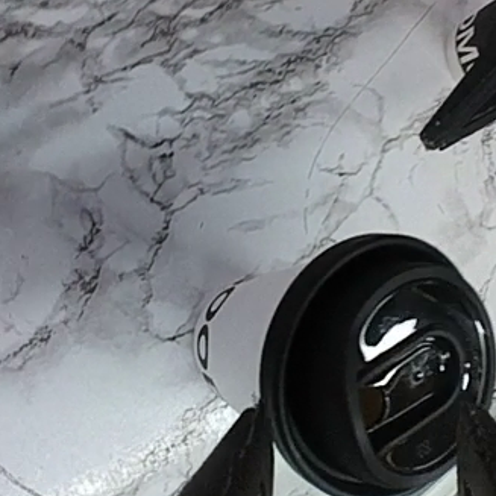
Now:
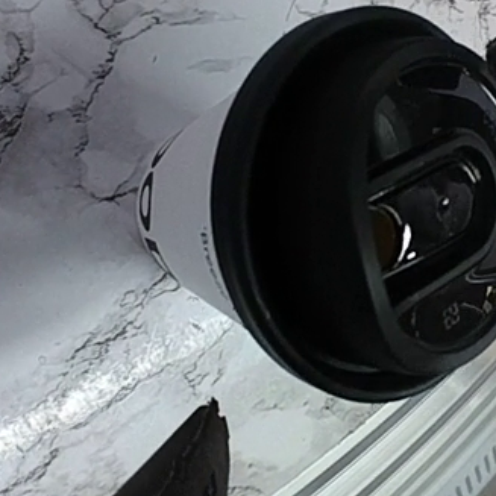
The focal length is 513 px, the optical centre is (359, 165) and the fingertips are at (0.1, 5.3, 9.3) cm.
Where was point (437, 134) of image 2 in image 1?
[415, 331]
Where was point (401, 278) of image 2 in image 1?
[384, 429]
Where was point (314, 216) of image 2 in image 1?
[326, 401]
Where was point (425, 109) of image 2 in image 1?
[406, 316]
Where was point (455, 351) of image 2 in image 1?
[426, 471]
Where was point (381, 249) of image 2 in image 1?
[368, 415]
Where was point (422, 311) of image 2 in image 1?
[399, 450]
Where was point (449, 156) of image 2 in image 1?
[424, 343]
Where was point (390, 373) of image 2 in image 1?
[375, 486]
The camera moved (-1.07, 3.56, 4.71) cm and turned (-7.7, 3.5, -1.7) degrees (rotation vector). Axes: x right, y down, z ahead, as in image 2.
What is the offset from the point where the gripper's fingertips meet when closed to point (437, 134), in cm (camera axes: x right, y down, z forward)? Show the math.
Same point in image 1: (415, 331)
Lens distortion: too large to triangulate
Depth ≈ 10.6 cm
Right of the camera = (x - centre x) × depth / focal length = (437 - 359) × 10.6 / 513 = 1.6 cm
Down from the camera = (y - centre y) × depth / focal length = (134 - 165) × 10.6 / 513 = -0.6 cm
From the fingertips = (right, down, depth) - fingertips = (1.6, -0.6, 10.6) - (0.1, 5.3, 9.3) = (1.5, -5.9, 1.3) cm
Would closing now pinch that exact spot? no
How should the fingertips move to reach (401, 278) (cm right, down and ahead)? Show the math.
Same point in image 1: (384, 429)
Lens distortion: too large to triangulate
Depth ≈ 9.4 cm
Right of the camera = (x - centre x) × depth / focal length = (401 - 359) × 9.4 / 513 = 0.8 cm
Down from the camera = (y - centre y) × depth / focal length = (278 - 165) × 9.4 / 513 = 2.1 cm
From the fingertips = (right, down, depth) - fingertips = (0.8, 2.1, 9.4) - (0.1, 5.3, 9.3) = (0.7, -3.2, 0.1) cm
Would closing now pinch that exact spot? no
